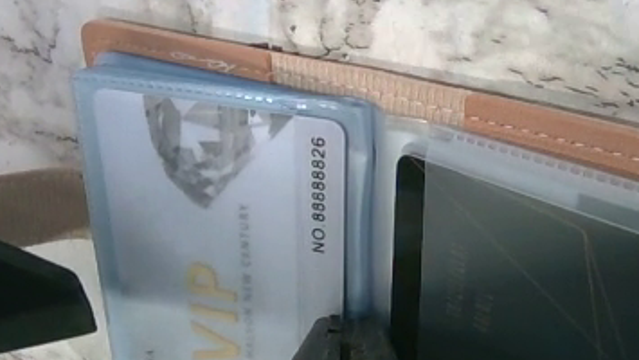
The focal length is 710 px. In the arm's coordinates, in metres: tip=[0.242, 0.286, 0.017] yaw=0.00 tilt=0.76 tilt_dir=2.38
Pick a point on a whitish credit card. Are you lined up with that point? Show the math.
Whitish credit card: at (224, 198)
Spot straight below the gripper: (371, 326)
Error right in the picture ≈ -0.027 m
Error up in the picture ≈ 0.028 m
Picture right, in the arm's axes = (cos(yaw), sin(yaw)) = (cos(0.00), sin(0.00)) = (1.000, 0.000)
Picture up, in the arm's axes = (-sin(yaw), cos(yaw)) = (0.000, 1.000)
Move = error right × picture right + error up × picture up = -0.027 × (1.000, 0.000) + 0.028 × (0.000, 1.000) = (-0.027, 0.028) m
Goal = tip + move = (0.242, 0.286) + (-0.027, 0.028) = (0.215, 0.314) m
Distance to move = √((-0.027)² + 0.028²) = 0.039 m
Lined up (within 0.02 m)? 0.039 ≥ 0.02, so no
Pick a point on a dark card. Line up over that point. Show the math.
Dark card: at (540, 312)
Spot straight below the gripper: (371, 326)
Error right in the picture ≈ 0.042 m
Error up in the picture ≈ 0.020 m
Picture right, in the arm's axes = (cos(yaw), sin(yaw)) = (cos(0.00), sin(0.00)) = (1.000, 0.000)
Picture up, in the arm's axes = (-sin(yaw), cos(yaw)) = (0.000, 1.000)
Move = error right × picture right + error up × picture up = 0.042 × (1.000, 0.000) + 0.020 × (0.000, 1.000) = (0.042, 0.020) m
Goal = tip + move = (0.242, 0.286) + (0.042, 0.020) = (0.284, 0.306) m
Distance to move = √(0.042² + 0.020²) = 0.047 m
Lined up to begin with (within 0.02 m)? 0.047 ≥ 0.02, so no
